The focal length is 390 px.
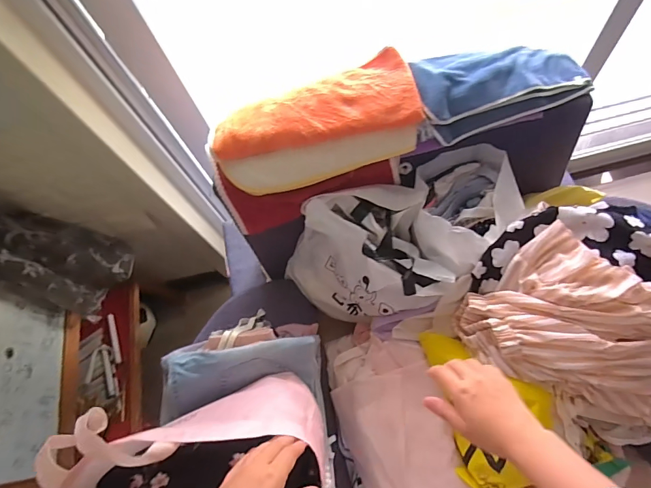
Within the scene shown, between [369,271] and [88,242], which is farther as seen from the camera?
[88,242]

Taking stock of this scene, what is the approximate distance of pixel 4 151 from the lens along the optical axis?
815mm

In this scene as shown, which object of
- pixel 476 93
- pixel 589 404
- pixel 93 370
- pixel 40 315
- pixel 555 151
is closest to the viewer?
pixel 589 404

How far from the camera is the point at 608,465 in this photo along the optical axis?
624mm

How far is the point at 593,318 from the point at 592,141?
4.489 ft

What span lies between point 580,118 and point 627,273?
330mm

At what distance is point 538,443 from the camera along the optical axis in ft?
1.198

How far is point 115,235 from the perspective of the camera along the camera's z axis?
103.4 cm

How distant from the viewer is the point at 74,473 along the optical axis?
0.463 m

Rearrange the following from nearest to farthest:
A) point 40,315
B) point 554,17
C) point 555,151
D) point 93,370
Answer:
point 555,151
point 554,17
point 40,315
point 93,370

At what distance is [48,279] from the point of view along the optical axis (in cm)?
92.1

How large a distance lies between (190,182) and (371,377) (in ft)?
2.170

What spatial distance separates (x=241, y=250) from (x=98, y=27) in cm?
53.6

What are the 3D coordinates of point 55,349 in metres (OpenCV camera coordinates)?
(-0.600, 0.237, 0.943)

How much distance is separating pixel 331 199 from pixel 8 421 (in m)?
0.757

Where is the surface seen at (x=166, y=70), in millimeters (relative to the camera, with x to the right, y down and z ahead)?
(-315, -350, 820)

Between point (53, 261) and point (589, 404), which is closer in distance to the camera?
point (589, 404)

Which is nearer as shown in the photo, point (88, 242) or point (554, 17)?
point (554, 17)

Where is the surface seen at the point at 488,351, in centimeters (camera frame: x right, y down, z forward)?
(28.7, 18.8, 65.0)

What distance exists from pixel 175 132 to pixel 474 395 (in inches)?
34.04

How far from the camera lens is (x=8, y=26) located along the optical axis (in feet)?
1.976

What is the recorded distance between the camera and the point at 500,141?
731 millimetres

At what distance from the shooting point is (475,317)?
66.1 cm
